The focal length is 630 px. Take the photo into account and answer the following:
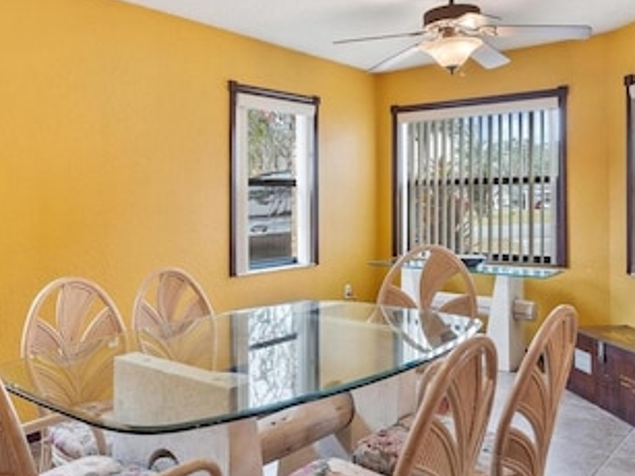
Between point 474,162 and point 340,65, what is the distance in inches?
57.6

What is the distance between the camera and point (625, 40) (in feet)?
15.6

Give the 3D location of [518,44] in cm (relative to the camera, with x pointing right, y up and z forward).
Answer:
(156, 155, 516)

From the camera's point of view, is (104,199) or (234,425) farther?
(104,199)

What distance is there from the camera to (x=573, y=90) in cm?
513

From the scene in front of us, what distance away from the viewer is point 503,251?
561 centimetres

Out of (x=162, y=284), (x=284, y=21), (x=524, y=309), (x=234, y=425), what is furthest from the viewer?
(x=524, y=309)

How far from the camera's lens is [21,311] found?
3.22 meters

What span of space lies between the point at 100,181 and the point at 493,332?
3.15 metres

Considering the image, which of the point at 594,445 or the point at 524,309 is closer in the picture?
the point at 594,445

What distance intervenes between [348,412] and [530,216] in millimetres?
3445

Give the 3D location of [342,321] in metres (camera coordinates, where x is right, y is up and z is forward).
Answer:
(0.10, -0.39, 3.03)

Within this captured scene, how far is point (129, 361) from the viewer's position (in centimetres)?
190

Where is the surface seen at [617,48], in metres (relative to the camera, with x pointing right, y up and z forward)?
(2.16, 1.40, 4.84)

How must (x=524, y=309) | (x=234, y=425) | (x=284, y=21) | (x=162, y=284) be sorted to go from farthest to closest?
(x=524, y=309) → (x=284, y=21) → (x=162, y=284) → (x=234, y=425)

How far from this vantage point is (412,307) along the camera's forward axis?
3448 mm

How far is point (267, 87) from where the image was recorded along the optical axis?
4.86 m

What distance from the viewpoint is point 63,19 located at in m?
3.34

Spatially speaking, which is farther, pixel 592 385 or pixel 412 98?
pixel 412 98

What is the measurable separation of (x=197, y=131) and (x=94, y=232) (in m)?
1.10

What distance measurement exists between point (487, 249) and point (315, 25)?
251 centimetres

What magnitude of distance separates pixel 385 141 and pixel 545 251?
1.73 meters

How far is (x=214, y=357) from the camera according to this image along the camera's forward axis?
2.36 meters
